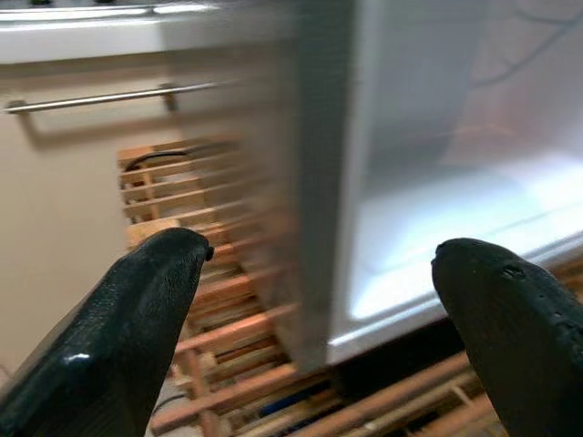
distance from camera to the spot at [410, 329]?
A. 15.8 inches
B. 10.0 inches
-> B
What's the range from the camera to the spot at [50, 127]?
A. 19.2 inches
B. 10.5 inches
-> A
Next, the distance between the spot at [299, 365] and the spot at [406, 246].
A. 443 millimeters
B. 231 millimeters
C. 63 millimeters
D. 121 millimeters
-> D
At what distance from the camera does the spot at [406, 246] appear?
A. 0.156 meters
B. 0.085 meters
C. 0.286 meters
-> C
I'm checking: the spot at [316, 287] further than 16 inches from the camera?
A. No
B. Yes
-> A
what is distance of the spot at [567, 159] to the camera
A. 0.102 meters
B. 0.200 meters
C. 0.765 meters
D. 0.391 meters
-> D
